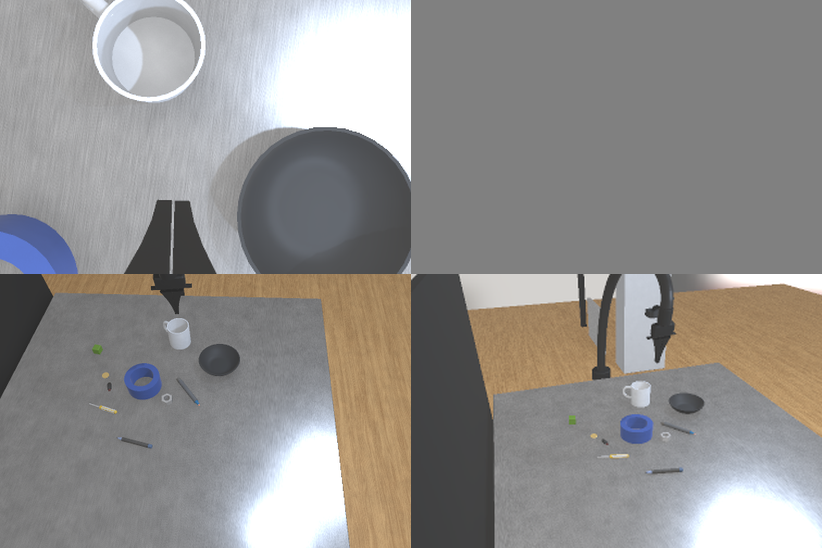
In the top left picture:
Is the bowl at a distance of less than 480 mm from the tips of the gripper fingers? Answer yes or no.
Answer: Yes.
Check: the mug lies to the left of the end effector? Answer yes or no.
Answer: Yes.
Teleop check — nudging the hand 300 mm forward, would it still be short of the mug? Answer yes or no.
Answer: No.
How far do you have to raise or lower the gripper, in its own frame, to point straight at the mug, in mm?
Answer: For the arm to point straight at the mug, its up/down shift in the gripper's own frame is 51 mm up.
